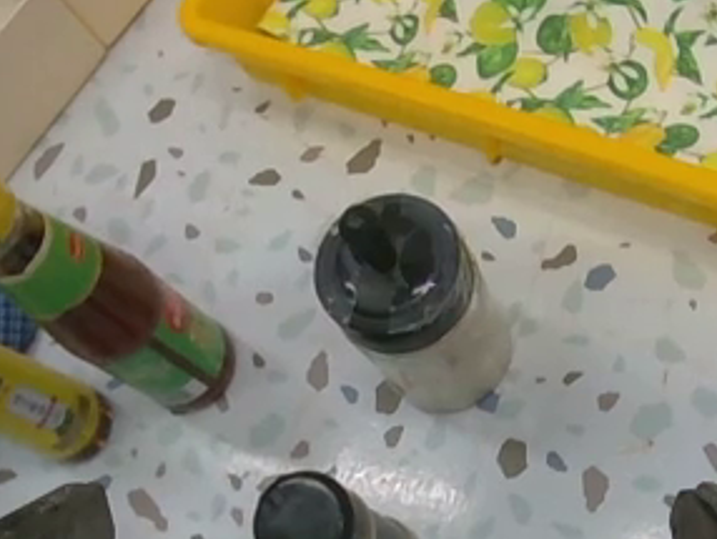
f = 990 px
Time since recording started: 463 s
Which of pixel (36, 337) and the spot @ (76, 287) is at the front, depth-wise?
It's the spot @ (76, 287).
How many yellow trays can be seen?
There is one yellow tray.
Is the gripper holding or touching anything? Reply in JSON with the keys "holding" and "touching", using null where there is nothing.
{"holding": null, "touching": null}
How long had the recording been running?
It had been running for 463 seconds.
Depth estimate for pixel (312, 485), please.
Close to 37cm.
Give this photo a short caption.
Bottles and shakers on a speckled counter
